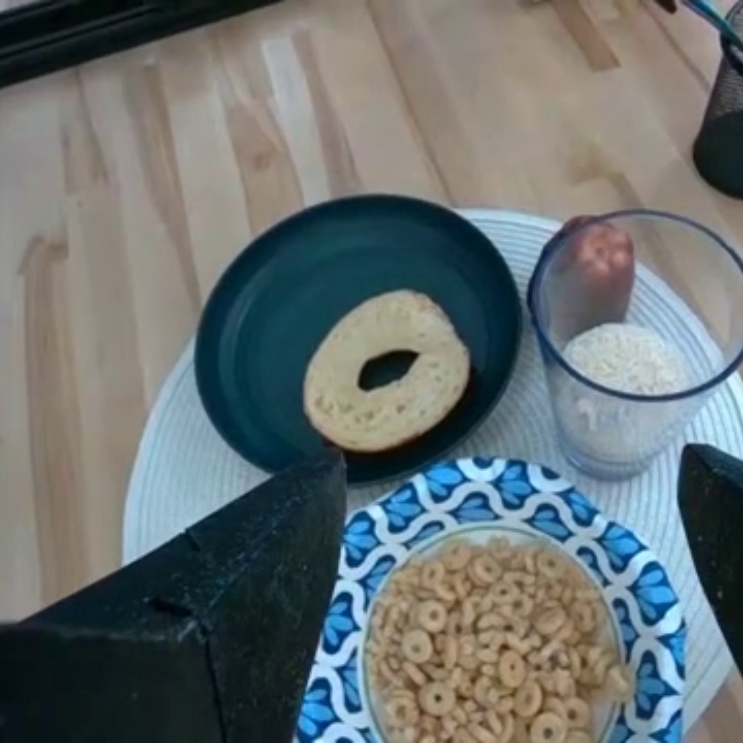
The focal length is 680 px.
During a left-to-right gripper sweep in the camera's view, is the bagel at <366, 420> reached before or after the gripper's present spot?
before

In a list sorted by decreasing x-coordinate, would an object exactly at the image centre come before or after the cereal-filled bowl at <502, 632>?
after

